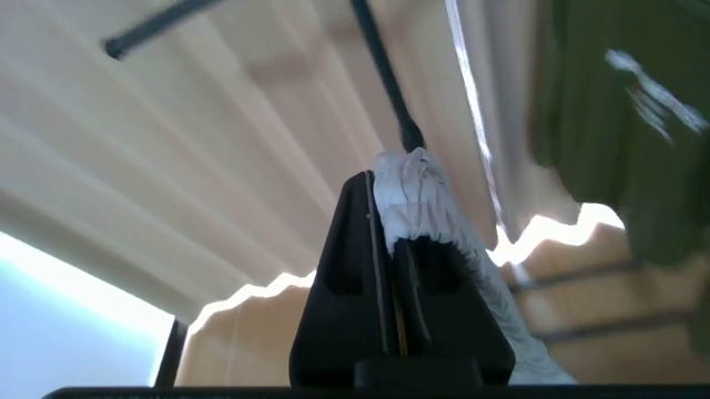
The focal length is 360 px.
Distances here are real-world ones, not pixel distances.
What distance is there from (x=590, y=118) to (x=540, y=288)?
64.3 cm

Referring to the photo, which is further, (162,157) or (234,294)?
(234,294)

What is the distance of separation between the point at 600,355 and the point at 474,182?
564mm

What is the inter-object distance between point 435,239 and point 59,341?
1542mm

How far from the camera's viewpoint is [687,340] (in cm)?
87.8

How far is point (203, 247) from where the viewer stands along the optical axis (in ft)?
3.880

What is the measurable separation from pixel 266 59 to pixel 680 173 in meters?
0.735

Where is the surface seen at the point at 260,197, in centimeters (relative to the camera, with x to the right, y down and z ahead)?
(-25.3, -0.5, 101.5)

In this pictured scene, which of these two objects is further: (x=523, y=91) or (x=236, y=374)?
(x=236, y=374)

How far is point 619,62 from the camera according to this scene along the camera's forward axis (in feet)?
1.706

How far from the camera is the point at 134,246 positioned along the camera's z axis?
114.8cm

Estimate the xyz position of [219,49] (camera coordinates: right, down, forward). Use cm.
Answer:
(-24.6, -28.3, 67.4)

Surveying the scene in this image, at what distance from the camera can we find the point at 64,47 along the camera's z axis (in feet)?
2.114

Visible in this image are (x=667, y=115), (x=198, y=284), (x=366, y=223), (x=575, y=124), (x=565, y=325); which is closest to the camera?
(x=366, y=223)

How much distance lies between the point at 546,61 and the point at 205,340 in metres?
1.611

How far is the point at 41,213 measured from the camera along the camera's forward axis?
99.0 centimetres

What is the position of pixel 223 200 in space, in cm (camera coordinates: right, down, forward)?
(-35.5, 0.1, 101.2)

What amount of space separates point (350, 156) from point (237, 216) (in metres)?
0.403

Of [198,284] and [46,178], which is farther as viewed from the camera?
[198,284]

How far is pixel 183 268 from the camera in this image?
1.273m

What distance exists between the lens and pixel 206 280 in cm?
135.0

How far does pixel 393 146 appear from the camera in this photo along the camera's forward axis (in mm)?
881

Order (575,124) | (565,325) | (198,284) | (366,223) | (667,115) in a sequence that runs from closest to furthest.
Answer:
(366,223), (667,115), (575,124), (565,325), (198,284)
